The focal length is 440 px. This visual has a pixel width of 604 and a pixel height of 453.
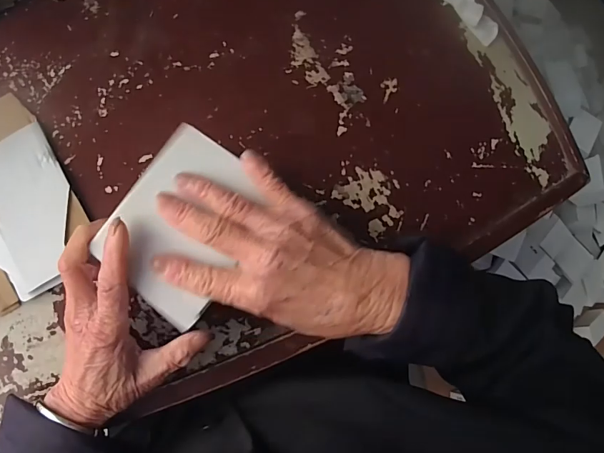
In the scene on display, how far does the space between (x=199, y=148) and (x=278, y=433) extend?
8.08 inches

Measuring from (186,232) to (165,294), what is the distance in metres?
0.044

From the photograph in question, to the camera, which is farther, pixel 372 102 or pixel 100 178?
pixel 372 102

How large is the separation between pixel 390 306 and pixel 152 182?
0.582 feet

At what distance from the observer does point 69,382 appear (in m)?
0.276

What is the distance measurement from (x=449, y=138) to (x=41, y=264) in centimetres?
41.8

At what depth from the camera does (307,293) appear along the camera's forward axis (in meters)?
0.259

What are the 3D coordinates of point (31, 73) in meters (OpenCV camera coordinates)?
(-0.265, -0.161, 0.366)

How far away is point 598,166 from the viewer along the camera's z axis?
3.158 ft

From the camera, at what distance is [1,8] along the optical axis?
0.367 m

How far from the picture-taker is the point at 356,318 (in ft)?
0.873

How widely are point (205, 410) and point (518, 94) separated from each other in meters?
0.499

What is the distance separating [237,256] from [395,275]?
0.101 metres

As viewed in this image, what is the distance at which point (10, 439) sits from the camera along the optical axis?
25.5 centimetres

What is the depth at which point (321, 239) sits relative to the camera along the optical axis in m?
0.274

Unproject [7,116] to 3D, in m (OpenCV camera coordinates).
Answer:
(-0.279, -0.111, 0.348)

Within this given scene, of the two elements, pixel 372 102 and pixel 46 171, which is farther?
pixel 372 102

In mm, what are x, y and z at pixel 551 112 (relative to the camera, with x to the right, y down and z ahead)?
(325, -138, 482)

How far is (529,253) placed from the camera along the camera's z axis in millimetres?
1069

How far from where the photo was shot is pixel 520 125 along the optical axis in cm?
47.8
